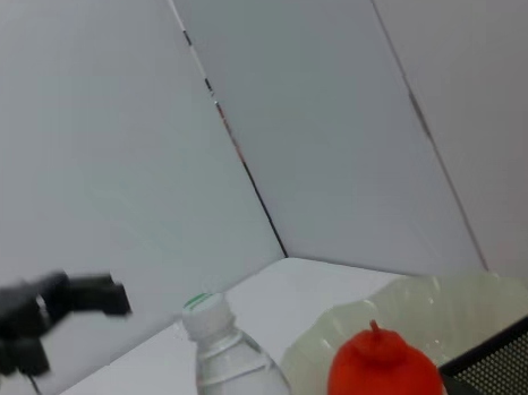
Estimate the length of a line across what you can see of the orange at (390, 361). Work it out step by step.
True size: about 7.3 cm
Endpoints: (332, 361), (431, 361)
Size in pixels = 431 - 332 = 99 px
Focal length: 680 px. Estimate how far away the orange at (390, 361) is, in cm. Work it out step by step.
Distance = focal length * true size / size in pixels = 680 * 7.3 / 99 = 50.1 cm
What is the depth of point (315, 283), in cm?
89.3
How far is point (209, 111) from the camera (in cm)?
102.2
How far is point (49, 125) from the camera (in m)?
0.931
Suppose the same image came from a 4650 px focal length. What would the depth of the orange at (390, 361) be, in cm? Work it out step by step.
Distance = focal length * true size / size in pixels = 4650 * 7.3 / 99 = 342.9 cm
